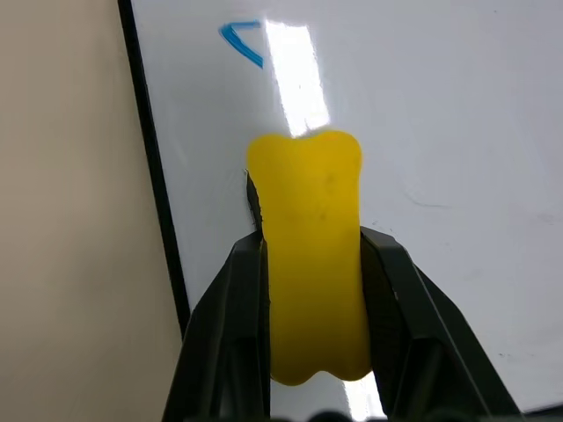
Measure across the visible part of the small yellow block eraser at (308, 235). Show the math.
Real size ≈ 5.8 cm
Edges: (303, 139), (316, 371)
Size in pixels = √((316 - 303)² + (371 - 139)²) = 232 px
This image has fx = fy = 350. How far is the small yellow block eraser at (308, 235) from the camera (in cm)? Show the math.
Distance from the camera = focal length · real size / size in pixels = 350 · 5.8 / 232 = 8.8 cm
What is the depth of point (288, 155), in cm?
9.1
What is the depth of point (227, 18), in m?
0.133
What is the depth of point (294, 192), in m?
0.089
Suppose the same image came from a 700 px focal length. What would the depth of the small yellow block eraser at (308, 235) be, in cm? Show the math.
Distance from the camera = focal length · real size / size in pixels = 700 · 5.8 / 232 = 17.5 cm
